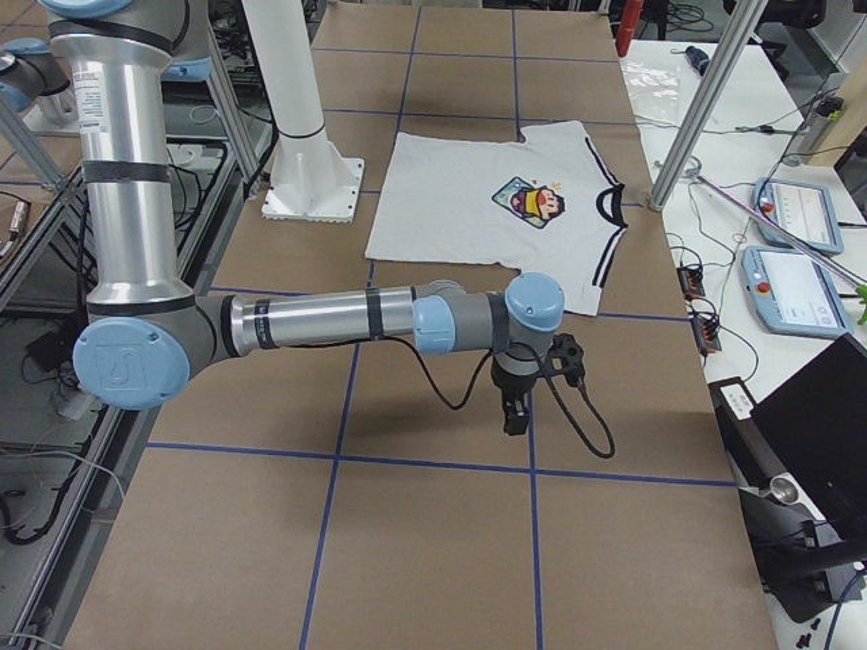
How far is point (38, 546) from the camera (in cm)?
159.8
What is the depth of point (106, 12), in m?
0.501
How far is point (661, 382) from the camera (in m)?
1.125
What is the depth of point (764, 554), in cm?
100.0
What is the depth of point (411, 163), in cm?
155.6
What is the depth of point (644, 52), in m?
2.174
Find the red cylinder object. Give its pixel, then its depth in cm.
(629, 22), 202.0 cm
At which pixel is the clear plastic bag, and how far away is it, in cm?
(659, 92), 197.1 cm
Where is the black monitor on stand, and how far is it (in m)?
(805, 526), 0.994 m
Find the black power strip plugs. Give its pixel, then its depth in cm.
(706, 329), 129.2 cm
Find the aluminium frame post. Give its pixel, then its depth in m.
(744, 23), 1.013 m
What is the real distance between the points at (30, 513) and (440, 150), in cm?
181.0
